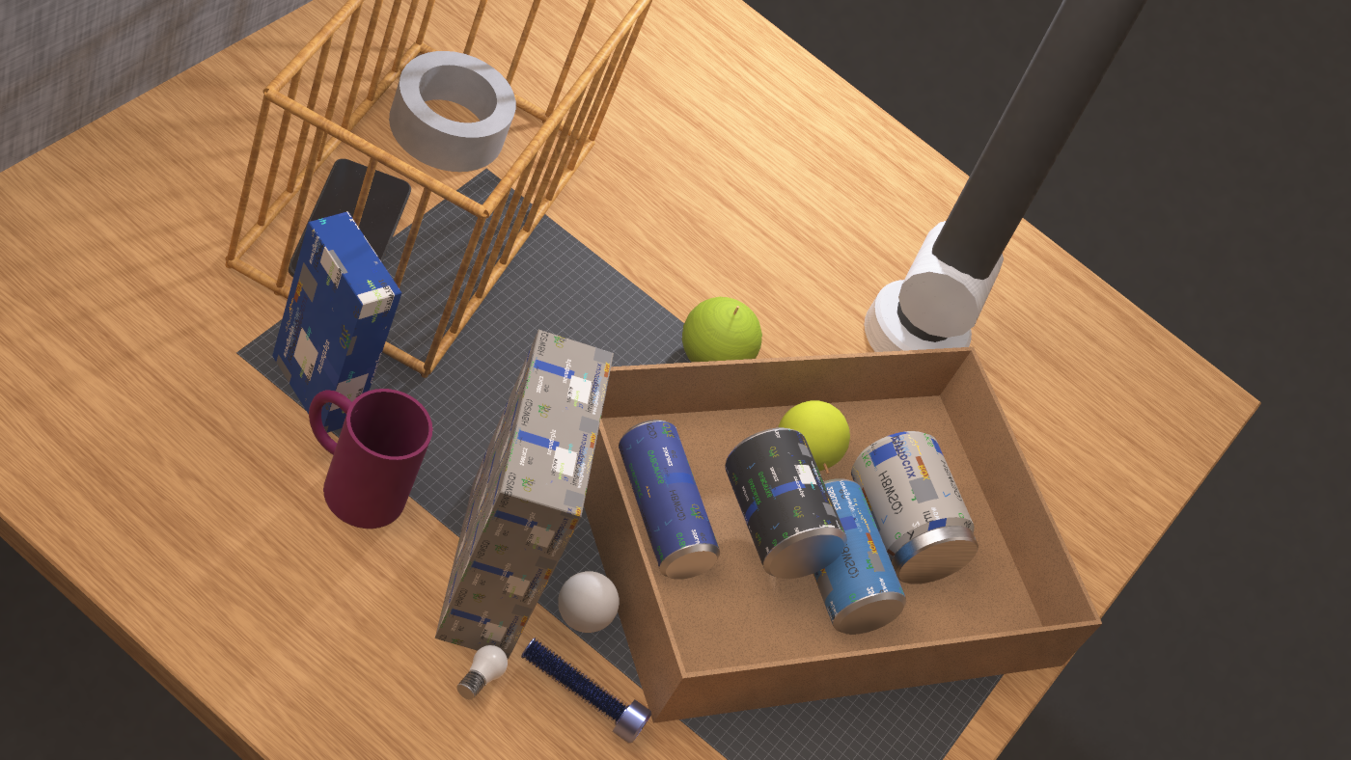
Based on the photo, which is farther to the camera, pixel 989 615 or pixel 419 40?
pixel 419 40

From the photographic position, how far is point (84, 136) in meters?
1.769

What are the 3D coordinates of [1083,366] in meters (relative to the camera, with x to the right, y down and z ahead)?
(0.412, -0.013, 2.002)

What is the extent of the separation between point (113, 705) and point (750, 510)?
2.804ft

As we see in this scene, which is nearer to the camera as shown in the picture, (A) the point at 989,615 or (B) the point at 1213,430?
(A) the point at 989,615

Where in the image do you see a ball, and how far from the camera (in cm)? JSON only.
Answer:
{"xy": [588, 602], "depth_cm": 158.5}

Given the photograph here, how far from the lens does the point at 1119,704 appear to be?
2574 mm

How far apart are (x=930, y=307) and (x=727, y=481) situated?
266mm

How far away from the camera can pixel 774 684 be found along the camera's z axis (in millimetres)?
1598

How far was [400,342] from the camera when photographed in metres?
1.742

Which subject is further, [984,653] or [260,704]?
[984,653]

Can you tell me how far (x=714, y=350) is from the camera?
5.867 feet

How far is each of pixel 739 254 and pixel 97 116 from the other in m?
0.615

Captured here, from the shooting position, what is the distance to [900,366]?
1.841 metres

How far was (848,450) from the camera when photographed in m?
1.829

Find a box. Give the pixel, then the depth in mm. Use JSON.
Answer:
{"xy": [526, 494], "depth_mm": 1421}

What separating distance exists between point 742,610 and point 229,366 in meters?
0.481

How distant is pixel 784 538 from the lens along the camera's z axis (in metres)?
1.622

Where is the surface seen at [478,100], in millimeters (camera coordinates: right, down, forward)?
(-192, -272, 1930)
